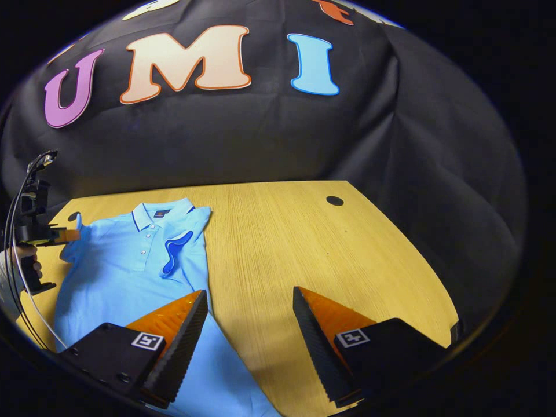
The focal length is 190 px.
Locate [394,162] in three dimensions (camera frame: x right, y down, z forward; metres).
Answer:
(0.566, -0.247, 0.734)

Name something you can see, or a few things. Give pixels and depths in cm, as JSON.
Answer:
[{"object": "table", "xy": [297, 249], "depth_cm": 36.3}, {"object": "light blue polo shirt", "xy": [129, 272], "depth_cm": 24.1}]

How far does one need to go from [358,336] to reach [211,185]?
1.887 ft

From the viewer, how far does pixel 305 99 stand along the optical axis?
465 millimetres

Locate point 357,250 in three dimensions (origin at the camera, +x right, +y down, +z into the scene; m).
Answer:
(0.175, 0.101, 0.371)

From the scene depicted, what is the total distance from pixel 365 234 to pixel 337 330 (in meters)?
0.385

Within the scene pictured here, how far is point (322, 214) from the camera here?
0.478 metres

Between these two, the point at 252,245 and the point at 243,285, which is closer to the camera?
the point at 243,285

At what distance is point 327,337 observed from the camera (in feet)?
0.239

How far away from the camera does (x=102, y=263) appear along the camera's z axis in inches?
9.20

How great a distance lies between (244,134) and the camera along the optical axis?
484 millimetres

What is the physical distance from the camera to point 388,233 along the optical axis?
1.413 ft

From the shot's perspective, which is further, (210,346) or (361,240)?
(361,240)

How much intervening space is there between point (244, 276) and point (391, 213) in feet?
2.824

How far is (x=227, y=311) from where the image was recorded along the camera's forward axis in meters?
0.230

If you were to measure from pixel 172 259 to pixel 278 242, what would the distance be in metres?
0.209

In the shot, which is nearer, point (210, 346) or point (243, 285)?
point (210, 346)

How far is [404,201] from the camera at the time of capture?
2.488 ft
